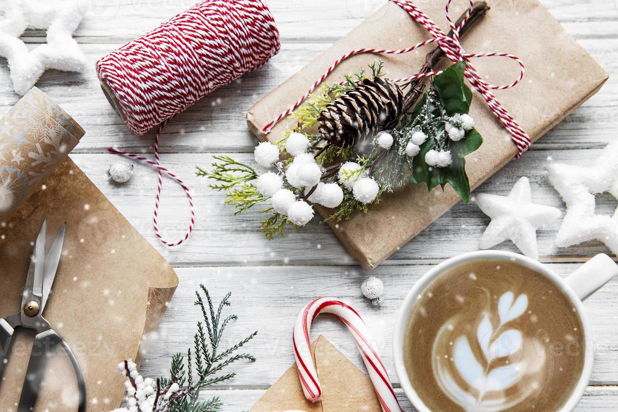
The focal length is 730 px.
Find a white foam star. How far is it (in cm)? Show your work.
Pixel: (515, 218)
Opposite edges: (478, 206), (552, 221)
Size in the image = sqrt((552 - 478)^2 + (221 - 206)^2) = 76 px
Physical size ≈ 4.2 cm
Distance = focal length * physical size / size in the image = 730 * 4.2 / 76 = 40.3 cm
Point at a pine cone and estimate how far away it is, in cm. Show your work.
Pixel: (361, 112)
Opposite edges: (320, 135), (400, 91)
Size in the image = sqrt((400 - 320)^2 + (135 - 91)^2) = 91 px
Physical size ≈ 4.7 cm
Distance = focal length * physical size / size in the image = 730 * 4.7 / 91 = 37.7 cm
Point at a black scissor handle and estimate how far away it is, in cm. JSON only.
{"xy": [32, 395], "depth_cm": 37.6}
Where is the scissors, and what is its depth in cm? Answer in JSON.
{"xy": [2, 353], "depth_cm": 37.8}
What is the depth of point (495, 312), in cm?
35.4
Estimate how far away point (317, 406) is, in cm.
40.1
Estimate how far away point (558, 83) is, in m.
0.406
